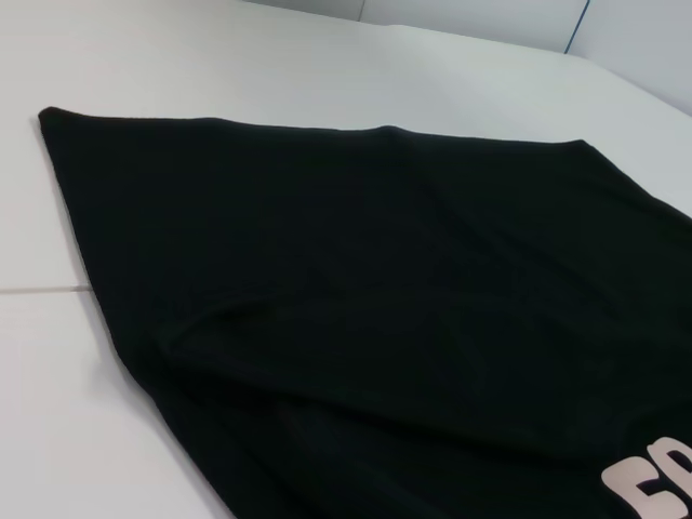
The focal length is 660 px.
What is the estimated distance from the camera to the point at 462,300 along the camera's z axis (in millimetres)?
387

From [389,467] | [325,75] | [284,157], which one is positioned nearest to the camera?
[389,467]

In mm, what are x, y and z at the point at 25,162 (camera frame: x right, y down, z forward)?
(-182, -59, 387)

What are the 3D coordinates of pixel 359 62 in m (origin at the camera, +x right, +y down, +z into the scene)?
(0.024, -0.227, 0.745)

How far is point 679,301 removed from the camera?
463mm

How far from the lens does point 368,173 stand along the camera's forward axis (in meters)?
0.499

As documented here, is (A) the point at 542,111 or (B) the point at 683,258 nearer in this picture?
(B) the point at 683,258

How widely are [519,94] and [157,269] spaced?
2.011 ft

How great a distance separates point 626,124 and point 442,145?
36.9cm

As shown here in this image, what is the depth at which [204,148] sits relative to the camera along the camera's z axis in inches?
17.92

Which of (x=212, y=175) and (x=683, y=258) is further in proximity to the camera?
(x=683, y=258)

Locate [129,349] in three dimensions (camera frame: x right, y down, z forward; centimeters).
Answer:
(-8.8, 3.7, 28.1)

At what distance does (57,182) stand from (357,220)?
0.594 ft

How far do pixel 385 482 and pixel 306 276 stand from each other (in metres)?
0.137

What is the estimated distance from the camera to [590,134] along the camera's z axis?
29.69 inches

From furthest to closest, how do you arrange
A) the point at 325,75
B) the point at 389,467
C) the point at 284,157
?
the point at 325,75
the point at 284,157
the point at 389,467

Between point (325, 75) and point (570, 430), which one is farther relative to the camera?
point (325, 75)

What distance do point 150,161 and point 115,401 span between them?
0.662 feet

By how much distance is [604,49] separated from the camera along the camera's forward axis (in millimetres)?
1091

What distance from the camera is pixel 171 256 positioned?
0.343m

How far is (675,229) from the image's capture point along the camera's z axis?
552 millimetres

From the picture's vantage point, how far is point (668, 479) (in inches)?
11.95

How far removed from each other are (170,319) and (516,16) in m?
0.935
